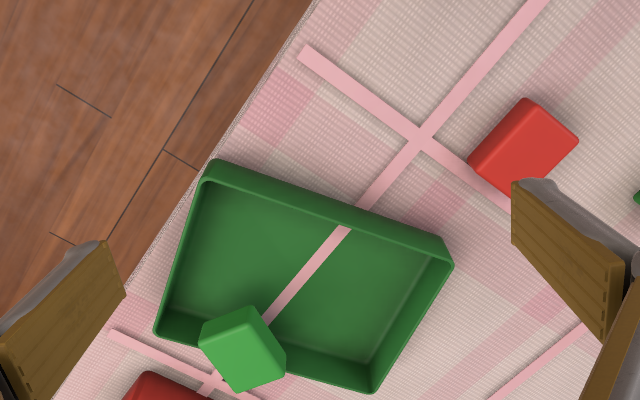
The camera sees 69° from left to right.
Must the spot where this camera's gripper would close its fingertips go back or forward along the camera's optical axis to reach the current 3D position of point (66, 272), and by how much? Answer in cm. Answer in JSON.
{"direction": "back", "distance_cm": 2.2}

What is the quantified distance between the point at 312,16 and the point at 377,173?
16.1 cm

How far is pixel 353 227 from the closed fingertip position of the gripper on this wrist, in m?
0.272

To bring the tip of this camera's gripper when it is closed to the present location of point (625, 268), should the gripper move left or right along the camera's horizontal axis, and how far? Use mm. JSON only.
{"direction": "right", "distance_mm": 79}

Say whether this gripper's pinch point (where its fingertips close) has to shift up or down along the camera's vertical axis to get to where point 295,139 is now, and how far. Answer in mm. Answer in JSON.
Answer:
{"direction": "up", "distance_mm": 73}

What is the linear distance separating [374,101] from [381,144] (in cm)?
4.5

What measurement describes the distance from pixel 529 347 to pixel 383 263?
0.750ft

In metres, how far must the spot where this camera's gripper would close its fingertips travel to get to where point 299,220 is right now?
0.318

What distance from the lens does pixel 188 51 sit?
1.012m

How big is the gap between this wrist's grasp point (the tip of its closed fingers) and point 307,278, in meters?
0.358

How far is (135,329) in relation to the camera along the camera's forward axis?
0.556 meters

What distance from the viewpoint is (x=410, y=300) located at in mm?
526

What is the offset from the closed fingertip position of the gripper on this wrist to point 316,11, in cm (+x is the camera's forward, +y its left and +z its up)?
(23.1, -0.1, 17.6)

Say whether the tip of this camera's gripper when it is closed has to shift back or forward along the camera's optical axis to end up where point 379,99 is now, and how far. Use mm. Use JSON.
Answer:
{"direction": "forward", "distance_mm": 262}

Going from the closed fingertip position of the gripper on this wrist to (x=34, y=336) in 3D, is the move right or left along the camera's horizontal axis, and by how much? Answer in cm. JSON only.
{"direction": "left", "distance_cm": 7.3}

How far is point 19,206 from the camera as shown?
1.170 meters

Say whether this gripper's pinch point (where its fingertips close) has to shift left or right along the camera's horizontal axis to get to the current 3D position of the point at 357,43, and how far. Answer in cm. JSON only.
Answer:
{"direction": "right", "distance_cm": 3.7}

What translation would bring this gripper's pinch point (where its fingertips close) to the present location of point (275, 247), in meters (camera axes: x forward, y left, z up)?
(0.332, 0.044, -0.036)

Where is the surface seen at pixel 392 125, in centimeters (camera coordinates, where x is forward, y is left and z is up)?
(44.5, -6.9, 7.1)

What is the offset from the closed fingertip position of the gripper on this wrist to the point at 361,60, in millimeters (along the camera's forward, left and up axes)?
(250, -41, 140)
